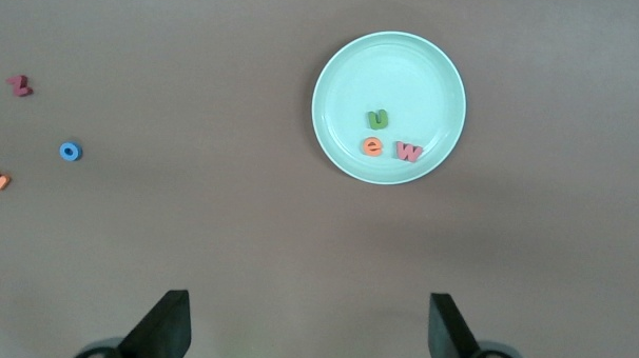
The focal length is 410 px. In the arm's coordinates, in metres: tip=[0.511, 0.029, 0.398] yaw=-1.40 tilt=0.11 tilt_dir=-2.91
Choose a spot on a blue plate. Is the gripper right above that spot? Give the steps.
Blue plate: pixel (394, 73)
Where the gripper would land: (326, 134)
Gap right in the picture ≈ 0.089 m
Gap up in the picture ≈ 0.078 m
Picture right, in the arm's axes = (cos(yaw), sin(yaw)) = (cos(-1.40), sin(-1.40)) = (0.170, -0.985)
Picture up, in the arm's axes = (-sin(yaw), cos(yaw)) = (0.985, 0.170)
Move = gap right × picture right + gap up × picture up = 0.089 × (0.170, -0.985) + 0.078 × (0.985, 0.170) = (0.092, -0.074) m
Target = tip + move = (0.511, 0.029) + (0.092, -0.074) = (0.603, -0.045) m
Length of the move = √(0.092² + (-0.074)²) = 0.118 m
Lined up (within 0.02 m)? 0.118 ≥ 0.02, so no
